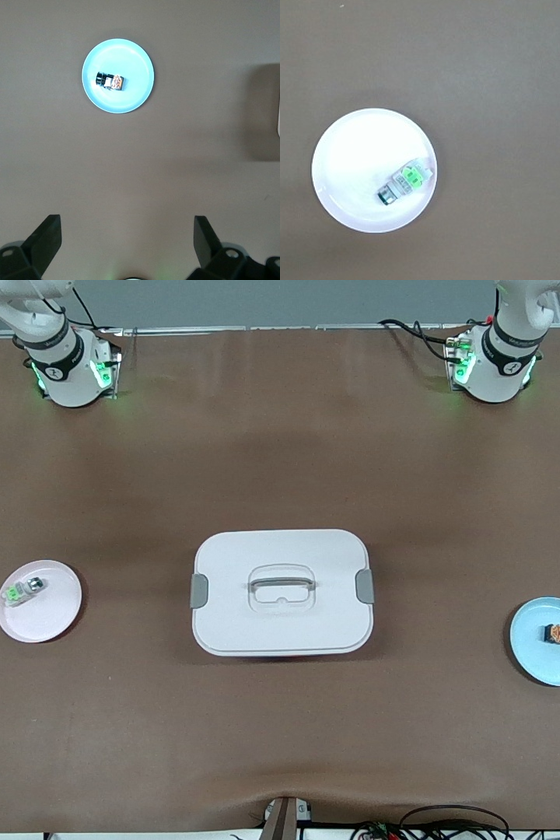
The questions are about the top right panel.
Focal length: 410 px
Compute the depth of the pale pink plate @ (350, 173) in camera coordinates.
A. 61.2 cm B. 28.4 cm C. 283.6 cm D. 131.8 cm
A
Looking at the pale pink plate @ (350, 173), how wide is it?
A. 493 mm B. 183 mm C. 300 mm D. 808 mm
B
